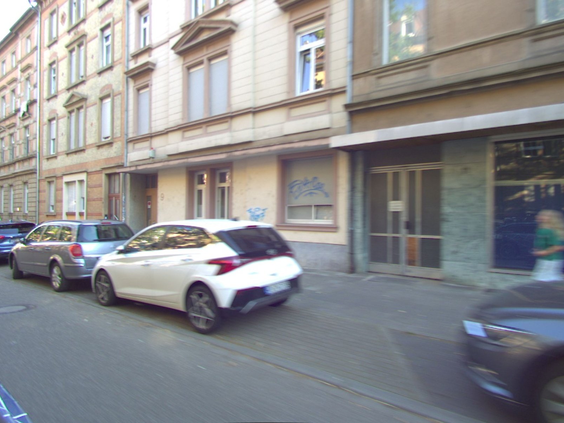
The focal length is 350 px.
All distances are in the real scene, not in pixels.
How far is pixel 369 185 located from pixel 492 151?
2.74 m

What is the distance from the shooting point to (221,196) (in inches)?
502

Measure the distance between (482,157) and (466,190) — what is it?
700mm

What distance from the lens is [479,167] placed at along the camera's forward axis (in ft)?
23.8

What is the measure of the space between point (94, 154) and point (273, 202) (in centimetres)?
1188

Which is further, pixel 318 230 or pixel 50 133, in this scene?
pixel 50 133

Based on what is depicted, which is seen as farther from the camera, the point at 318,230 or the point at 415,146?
the point at 318,230

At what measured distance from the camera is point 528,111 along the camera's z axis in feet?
20.0

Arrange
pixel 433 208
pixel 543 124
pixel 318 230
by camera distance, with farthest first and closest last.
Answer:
pixel 318 230 → pixel 433 208 → pixel 543 124

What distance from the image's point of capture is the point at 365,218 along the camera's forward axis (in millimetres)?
8972

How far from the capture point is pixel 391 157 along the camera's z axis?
860 cm

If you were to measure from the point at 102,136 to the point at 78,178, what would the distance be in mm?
2897

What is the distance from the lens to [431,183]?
813cm

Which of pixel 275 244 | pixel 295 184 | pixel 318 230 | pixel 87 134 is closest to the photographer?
pixel 275 244

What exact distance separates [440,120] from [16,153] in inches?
1140

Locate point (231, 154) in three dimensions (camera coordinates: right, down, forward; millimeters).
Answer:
(-1568, -1695, 10747)

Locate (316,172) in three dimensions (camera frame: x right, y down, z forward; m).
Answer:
(0.97, -1.08, 9.92)

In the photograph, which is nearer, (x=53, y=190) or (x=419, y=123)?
(x=419, y=123)

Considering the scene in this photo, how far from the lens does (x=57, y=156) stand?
807 inches

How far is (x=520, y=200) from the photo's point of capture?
24.1 feet

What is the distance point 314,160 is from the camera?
10000 mm

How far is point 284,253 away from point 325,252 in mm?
4207

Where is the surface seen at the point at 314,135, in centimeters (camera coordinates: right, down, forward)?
(89, -203, 967)
